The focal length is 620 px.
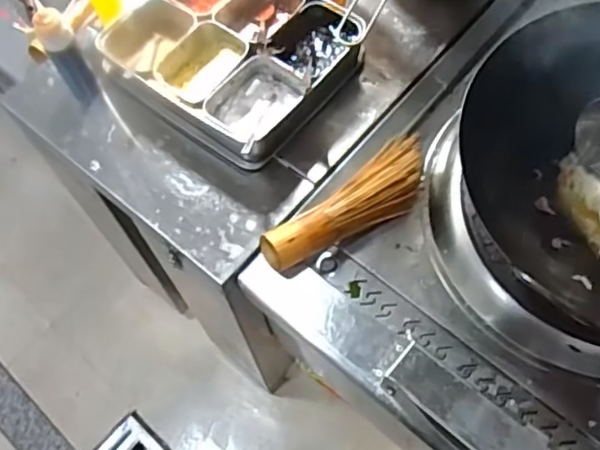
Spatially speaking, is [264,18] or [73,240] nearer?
[264,18]

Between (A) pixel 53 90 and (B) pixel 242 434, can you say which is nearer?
(A) pixel 53 90

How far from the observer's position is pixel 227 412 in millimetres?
1479

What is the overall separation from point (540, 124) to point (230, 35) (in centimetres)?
47.9

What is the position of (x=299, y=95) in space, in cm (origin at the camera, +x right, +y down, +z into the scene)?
(-0.2, -18.5, 88.6)

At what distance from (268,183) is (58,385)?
934 mm

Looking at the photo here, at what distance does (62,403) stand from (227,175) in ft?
2.944

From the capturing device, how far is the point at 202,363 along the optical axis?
58.91 inches

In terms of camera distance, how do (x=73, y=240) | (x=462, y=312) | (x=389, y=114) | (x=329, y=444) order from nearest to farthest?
(x=462, y=312) < (x=389, y=114) < (x=329, y=444) < (x=73, y=240)

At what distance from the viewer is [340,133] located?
0.923 metres

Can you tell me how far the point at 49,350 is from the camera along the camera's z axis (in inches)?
60.52

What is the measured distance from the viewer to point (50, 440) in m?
1.456

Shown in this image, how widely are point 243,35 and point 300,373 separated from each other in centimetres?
82.6

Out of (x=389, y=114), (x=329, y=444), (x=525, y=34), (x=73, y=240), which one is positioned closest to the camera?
(x=525, y=34)

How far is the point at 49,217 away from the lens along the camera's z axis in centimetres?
162.6

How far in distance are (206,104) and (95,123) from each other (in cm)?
19.1

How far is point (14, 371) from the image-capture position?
152.8cm

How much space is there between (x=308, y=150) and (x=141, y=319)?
79.8 cm

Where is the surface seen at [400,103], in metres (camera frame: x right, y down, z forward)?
(0.151, -0.184, 0.941)

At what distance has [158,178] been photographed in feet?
2.913

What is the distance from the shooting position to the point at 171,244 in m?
0.867

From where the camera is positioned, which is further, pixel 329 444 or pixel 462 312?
pixel 329 444

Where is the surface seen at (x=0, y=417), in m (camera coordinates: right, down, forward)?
(-0.719, 0.463, 1.480)
